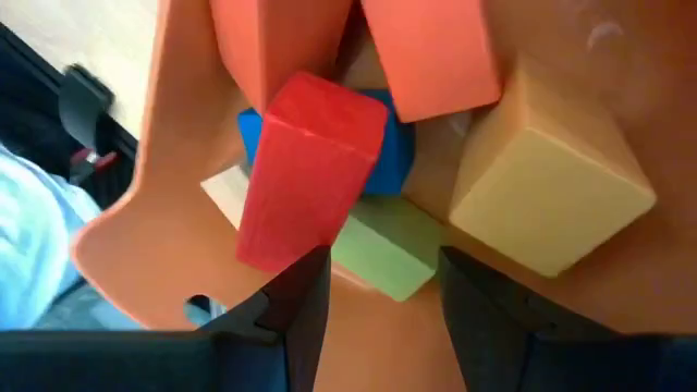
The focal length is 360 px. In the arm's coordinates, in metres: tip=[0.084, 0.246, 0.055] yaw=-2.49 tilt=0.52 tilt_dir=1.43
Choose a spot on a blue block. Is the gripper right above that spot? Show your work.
Blue block: pixel (393, 167)
Where the gripper would land: (425, 162)
Error right in the picture ≈ -0.007 m
Error up in the picture ≈ 0.014 m
Picture right, in the arm's axes = (cos(yaw), sin(yaw)) = (cos(-2.49), sin(-2.49)) = (-0.795, -0.606)
Picture up, in the arm's axes = (-sin(yaw), cos(yaw)) = (0.606, -0.795)
Move = error right × picture right + error up × picture up = -0.007 × (-0.795, -0.606) + 0.014 × (0.606, -0.795) = (0.014, -0.007) m
Goal = tip + move = (0.084, 0.246) + (0.014, -0.007) = (0.098, 0.239) m
Length of the move = √(0.014² + (-0.007)²) = 0.016 m
Lined up (within 0.02 m)? 0.016 < 0.02, so yes
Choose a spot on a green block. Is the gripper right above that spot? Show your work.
Green block: pixel (390, 235)
Where the gripper would land: (425, 162)
Error right in the picture ≈ -0.004 m
Error up in the picture ≈ -0.013 m
Picture right, in the arm's axes = (cos(yaw), sin(yaw)) = (cos(-2.49), sin(-2.49)) = (-0.795, -0.606)
Picture up, in the arm's axes = (-sin(yaw), cos(yaw)) = (0.606, -0.795)
Move = error right × picture right + error up × picture up = -0.004 × (-0.795, -0.606) + (-0.013) × (0.606, -0.795) = (-0.005, 0.013) m
Goal = tip + move = (0.084, 0.246) + (-0.005, 0.013) = (0.079, 0.259) m
Length of the move = √((-0.005)² + 0.013²) = 0.014 m
Lined up (within 0.02 m)? 0.014 < 0.02, so yes
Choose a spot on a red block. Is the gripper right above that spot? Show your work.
Red block: pixel (318, 152)
Where the gripper would land: (425, 162)
Error right in the picture ≈ -0.020 m
Error up in the picture ≈ 0.033 m
Picture right, in the arm's axes = (cos(yaw), sin(yaw)) = (cos(-2.49), sin(-2.49)) = (-0.795, -0.606)
Picture up, in the arm's axes = (-sin(yaw), cos(yaw)) = (0.606, -0.795)
Move = error right × picture right + error up × picture up = -0.020 × (-0.795, -0.606) + 0.033 × (0.606, -0.795) = (0.036, -0.014) m
Goal = tip + move = (0.084, 0.246) + (0.036, -0.014) = (0.120, 0.232) m
Length of the move = √(0.036² + (-0.014)²) = 0.039 m
Lined up (within 0.02 m)? 0.039 ≥ 0.02, so no
